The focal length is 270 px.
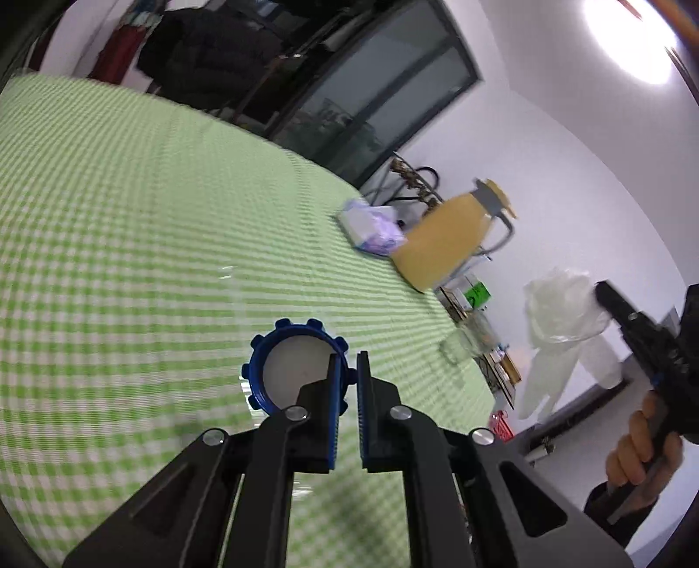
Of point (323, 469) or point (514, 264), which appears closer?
point (323, 469)

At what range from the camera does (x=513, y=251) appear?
2.16m

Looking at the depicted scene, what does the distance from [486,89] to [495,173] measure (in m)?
1.04

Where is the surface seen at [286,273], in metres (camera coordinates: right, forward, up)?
(-0.071, 0.310, 0.026)

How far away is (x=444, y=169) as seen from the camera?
2600mm

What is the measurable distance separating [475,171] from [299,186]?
2588mm

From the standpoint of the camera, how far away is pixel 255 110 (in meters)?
2.60

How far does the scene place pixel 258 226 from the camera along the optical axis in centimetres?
33.1

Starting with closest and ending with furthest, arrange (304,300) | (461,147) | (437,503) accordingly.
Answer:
(437,503) < (304,300) < (461,147)

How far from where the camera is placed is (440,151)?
261.7 cm

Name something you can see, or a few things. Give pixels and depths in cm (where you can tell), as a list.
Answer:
- green checked desk (130, 218): 18.2 cm
- blue cap (293, 365): 12.9 cm
- glove (563, 323)

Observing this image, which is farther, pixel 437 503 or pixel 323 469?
pixel 323 469

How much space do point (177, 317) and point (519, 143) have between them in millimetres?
3159

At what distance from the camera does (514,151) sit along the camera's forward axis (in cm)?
210.5

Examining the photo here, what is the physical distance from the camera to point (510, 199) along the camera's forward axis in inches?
85.32

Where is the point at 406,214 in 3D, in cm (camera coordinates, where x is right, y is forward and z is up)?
(64.9, 283.3, 90.1)

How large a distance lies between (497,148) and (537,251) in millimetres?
1183

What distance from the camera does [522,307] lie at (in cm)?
208.6
